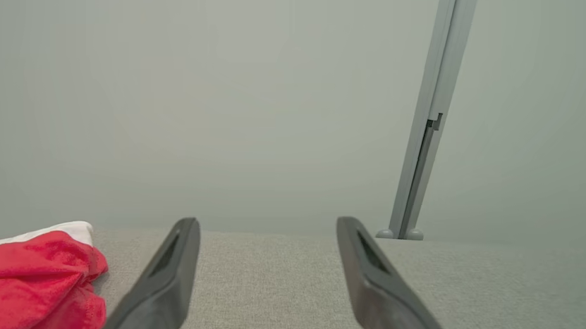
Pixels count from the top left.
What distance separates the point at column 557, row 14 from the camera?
Approximately 649 millimeters.

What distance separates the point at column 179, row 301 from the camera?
Approximately 82 millimeters.

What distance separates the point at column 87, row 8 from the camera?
Approximately 561 millimeters.

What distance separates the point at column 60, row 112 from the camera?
Approximately 617 millimeters.

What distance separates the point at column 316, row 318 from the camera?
Approximately 305 millimeters.

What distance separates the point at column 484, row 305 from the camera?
Approximately 341 millimeters.

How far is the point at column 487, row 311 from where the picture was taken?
I'd estimate 333 millimeters.

